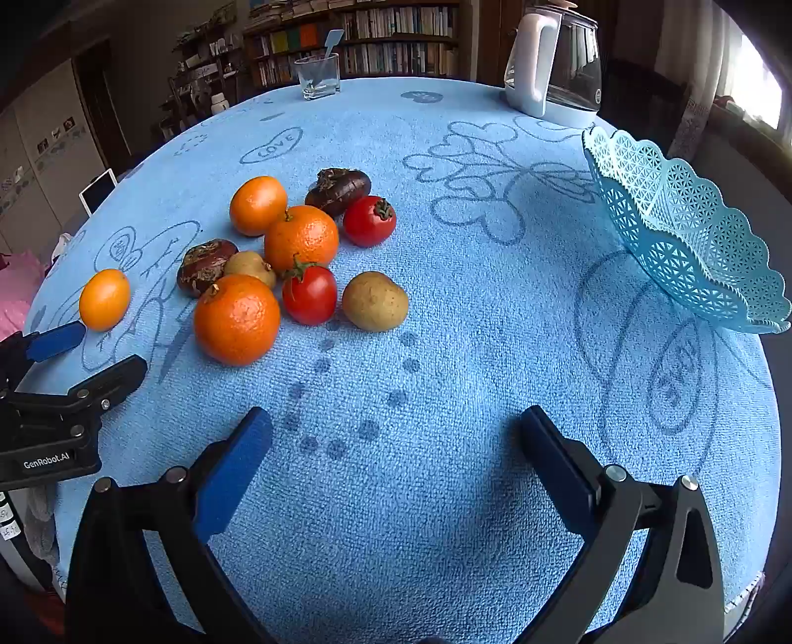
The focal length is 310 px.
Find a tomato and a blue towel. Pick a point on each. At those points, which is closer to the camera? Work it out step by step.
Tomato: pixel (370, 220), depth ≈ 15.2 cm
Blue towel: pixel (394, 512), depth ≈ 8.8 cm
Comparison: 8.8 < 15.2
Closer to the camera: blue towel
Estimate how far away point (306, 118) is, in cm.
30.9
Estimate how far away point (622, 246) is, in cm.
16.5
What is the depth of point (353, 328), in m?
0.14
